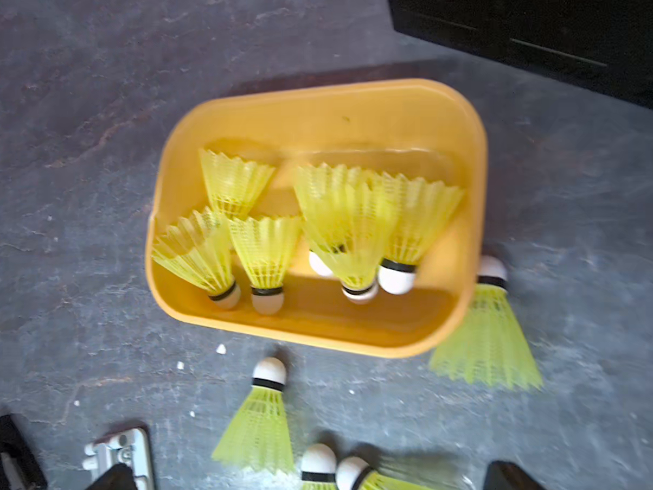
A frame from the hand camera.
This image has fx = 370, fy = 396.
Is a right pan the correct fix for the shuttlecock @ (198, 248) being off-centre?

No.

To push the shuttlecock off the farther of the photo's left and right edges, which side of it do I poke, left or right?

Left.

